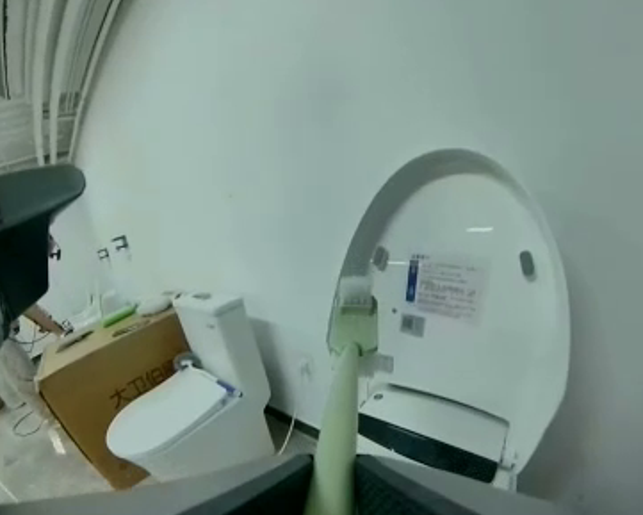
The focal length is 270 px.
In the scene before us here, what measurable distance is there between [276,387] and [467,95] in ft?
3.657

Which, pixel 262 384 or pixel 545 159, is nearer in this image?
pixel 545 159

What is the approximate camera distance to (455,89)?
0.430 meters

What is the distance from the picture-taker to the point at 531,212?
0.340 metres

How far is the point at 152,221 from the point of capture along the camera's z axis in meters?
1.448

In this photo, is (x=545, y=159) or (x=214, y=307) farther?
(x=214, y=307)

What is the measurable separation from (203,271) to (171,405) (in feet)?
1.932

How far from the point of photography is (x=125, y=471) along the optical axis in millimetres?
764

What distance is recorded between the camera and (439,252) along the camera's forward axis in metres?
0.448

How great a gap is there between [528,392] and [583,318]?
17.5 centimetres

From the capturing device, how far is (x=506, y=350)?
14.16 inches

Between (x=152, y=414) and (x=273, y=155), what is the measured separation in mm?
895

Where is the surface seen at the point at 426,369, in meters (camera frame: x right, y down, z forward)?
(0.200, 0.206, 0.452)

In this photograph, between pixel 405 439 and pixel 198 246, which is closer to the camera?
pixel 405 439

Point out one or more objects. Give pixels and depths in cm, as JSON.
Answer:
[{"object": "lid", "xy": [474, 282], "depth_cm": 40.5}, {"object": "handle", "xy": [335, 462], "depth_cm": 8.6}]

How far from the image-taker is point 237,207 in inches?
35.27

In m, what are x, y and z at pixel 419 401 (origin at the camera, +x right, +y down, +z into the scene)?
(0.206, 0.294, 0.482)

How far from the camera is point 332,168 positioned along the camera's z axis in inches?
24.83
